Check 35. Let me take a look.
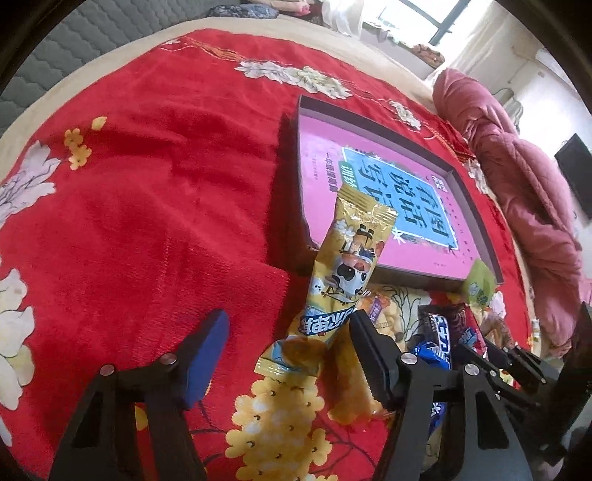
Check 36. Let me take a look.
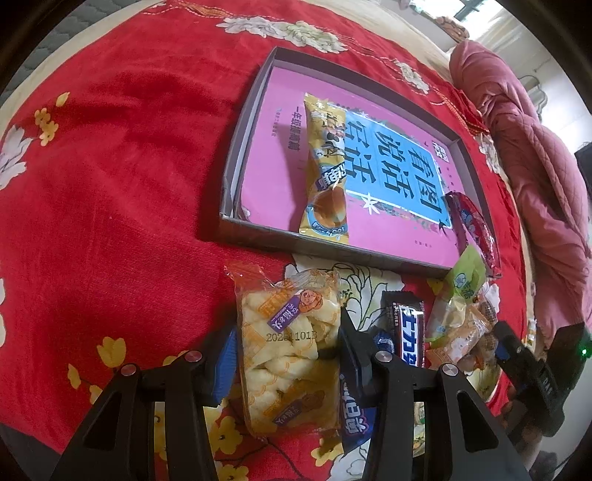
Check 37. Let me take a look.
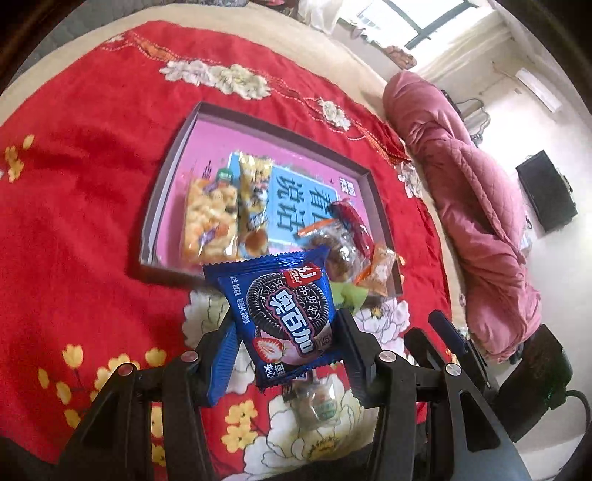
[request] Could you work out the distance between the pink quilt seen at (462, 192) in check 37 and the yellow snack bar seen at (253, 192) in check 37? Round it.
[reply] 72 centimetres
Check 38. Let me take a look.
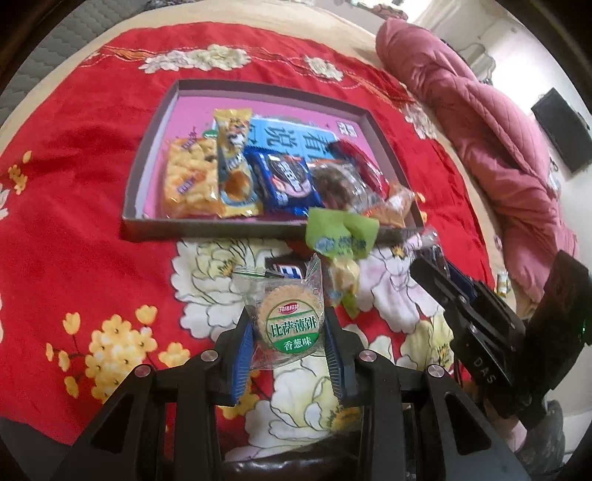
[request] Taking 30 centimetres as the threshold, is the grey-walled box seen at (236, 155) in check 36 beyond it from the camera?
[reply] No
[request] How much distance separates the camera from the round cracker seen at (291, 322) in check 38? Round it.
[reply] 10 centimetres
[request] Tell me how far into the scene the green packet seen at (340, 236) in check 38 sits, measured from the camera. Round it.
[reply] 19 centimetres
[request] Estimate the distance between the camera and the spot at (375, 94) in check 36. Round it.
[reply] 22 centimetres
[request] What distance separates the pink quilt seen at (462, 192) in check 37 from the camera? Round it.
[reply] 58 centimetres
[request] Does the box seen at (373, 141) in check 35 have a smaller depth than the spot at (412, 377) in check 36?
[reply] No
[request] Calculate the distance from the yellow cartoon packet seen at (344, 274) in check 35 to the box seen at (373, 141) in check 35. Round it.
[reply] 26 centimetres
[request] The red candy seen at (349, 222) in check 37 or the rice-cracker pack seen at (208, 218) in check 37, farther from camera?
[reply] The red candy
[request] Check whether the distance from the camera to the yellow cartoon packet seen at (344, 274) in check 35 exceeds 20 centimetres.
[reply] No
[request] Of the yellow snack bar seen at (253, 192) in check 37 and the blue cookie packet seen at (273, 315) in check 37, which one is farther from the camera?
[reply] The yellow snack bar
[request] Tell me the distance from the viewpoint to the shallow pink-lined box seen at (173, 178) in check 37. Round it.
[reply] 20 centimetres
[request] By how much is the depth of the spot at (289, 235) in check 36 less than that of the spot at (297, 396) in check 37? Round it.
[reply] 7 centimetres
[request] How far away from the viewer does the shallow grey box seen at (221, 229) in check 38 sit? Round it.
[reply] 17 centimetres
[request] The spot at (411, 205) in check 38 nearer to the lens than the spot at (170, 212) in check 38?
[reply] No
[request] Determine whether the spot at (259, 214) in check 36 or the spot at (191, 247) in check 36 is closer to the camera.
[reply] The spot at (191, 247) in check 36
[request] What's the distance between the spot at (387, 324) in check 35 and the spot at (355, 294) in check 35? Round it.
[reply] 4 centimetres
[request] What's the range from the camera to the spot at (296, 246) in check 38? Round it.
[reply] 21 centimetres
